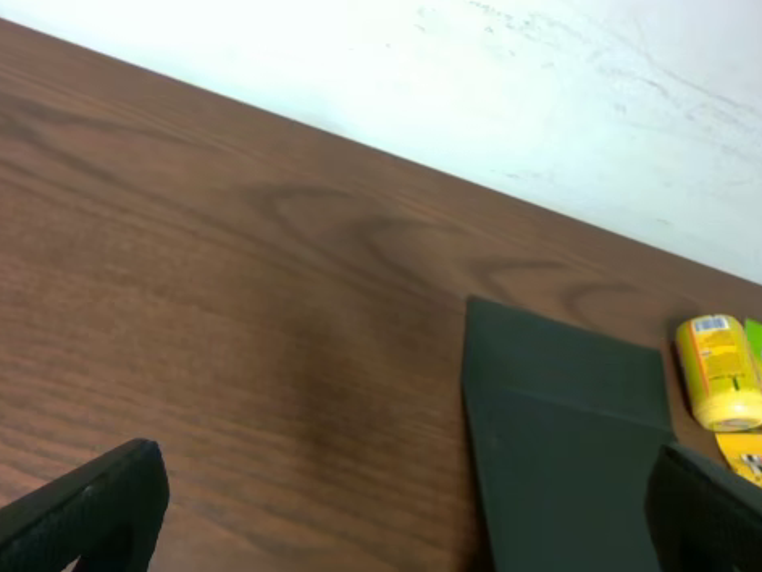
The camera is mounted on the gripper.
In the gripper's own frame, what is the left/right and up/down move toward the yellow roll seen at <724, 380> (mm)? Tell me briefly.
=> Move 274mm to the right and 198mm down.
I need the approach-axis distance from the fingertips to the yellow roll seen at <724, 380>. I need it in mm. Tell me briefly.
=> About 293mm along the axis.
